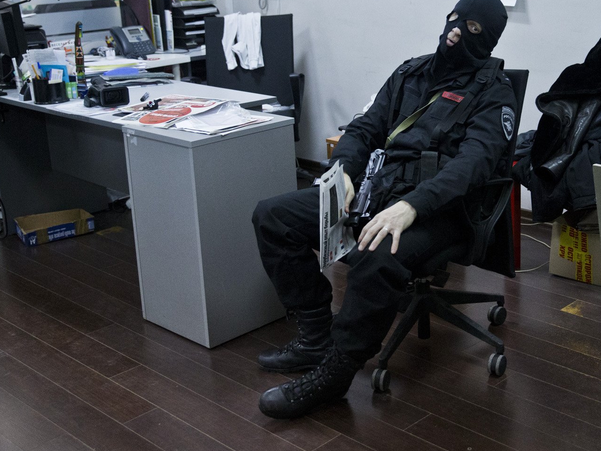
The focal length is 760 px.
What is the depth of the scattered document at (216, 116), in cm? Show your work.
Edges: (170, 127), (272, 118)
Physical size: about 36.1 cm
Size in the image = sqrt((272 - 170)^2 + (127 - 118)^2) = 102 px
Distance from the camera = focal length * physical size / size in the image = 760 * 36.1 / 102 = 269.0 cm
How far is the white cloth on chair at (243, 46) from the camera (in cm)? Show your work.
Edges: (249, 12), (249, 69)
Physical size: about 32.1 cm
Size in the image = 69 - 12 = 57 px
Distance from the camera = focal length * physical size / size in the image = 760 * 32.1 / 57 = 428.0 cm
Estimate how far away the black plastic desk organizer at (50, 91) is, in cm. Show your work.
Edges: (32, 91), (66, 91)
Physical size: about 14.3 cm
Size in the image = 66 - 32 = 34 px
Distance from the camera = focal length * physical size / size in the image = 760 * 14.3 / 34 = 319.6 cm
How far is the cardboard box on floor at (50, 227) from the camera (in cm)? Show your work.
Edges: (16, 232), (93, 219)
Physical size: about 39.5 cm
Size in the image = sqrt((93 - 16)^2 + (232 - 219)^2) = 78 px
Distance from the camera = focal length * physical size / size in the image = 760 * 39.5 / 78 = 384.9 cm
